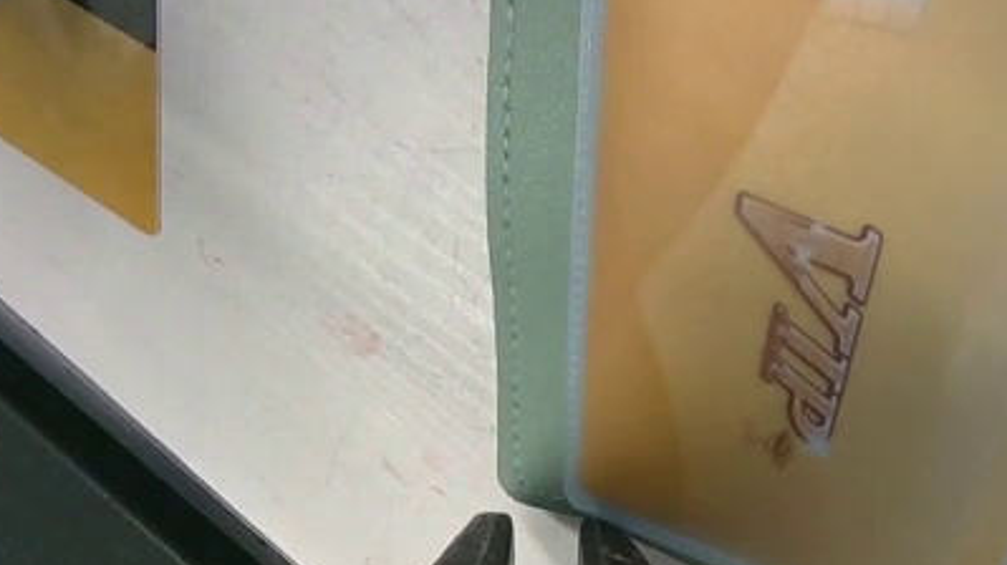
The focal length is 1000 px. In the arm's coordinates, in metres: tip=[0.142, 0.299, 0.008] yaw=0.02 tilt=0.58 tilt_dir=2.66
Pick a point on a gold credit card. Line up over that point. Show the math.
Gold credit card: at (917, 51)
Where the gripper would land: (556, 522)
Offset right in the picture ~ 0.041 m
Offset up in the picture ~ 0.077 m
Picture right, in the arm's axes = (cos(yaw), sin(yaw)) = (cos(0.02), sin(0.02)) = (1.000, 0.020)
Picture up, in the arm's axes = (-sin(yaw), cos(yaw)) = (-0.020, 1.000)
Move = offset right * picture right + offset up * picture up = 0.041 * (1.000, 0.020) + 0.077 * (-0.020, 1.000) = (0.039, 0.078) m
New position = tip + move = (0.142, 0.299) + (0.039, 0.078) = (0.181, 0.377) m
Length of the move = sqrt(0.039**2 + 0.078**2) = 0.087 m
Already lined up (within 0.02 m)? 0.087 >= 0.02, so no
